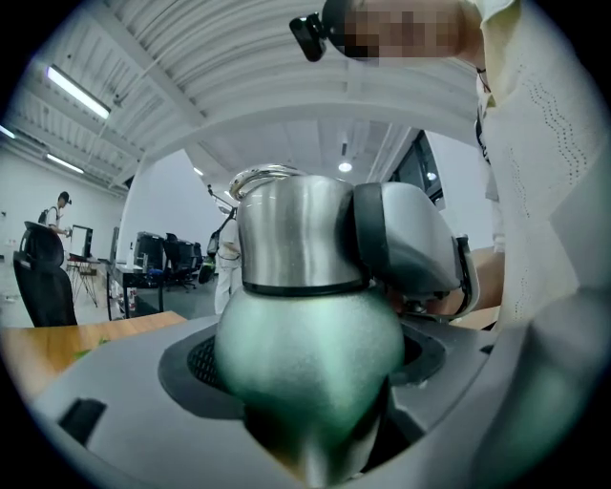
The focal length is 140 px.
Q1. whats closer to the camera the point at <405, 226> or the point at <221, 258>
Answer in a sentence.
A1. That's the point at <405, 226>.

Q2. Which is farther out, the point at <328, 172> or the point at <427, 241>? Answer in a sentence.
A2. The point at <328, 172> is more distant.

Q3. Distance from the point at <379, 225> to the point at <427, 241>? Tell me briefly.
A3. Straight line: 2.3 centimeters.

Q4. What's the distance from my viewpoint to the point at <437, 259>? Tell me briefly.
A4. 4.9 centimeters or so.

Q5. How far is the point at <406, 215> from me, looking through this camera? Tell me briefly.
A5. About 4.9 centimeters from the camera.

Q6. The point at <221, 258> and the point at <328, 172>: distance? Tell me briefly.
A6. Straight line: 343.2 centimeters.

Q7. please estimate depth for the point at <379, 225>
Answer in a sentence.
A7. It's 5.0 centimeters away.

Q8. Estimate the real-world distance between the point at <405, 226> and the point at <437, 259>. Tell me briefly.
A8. Just about 2.3 centimeters.

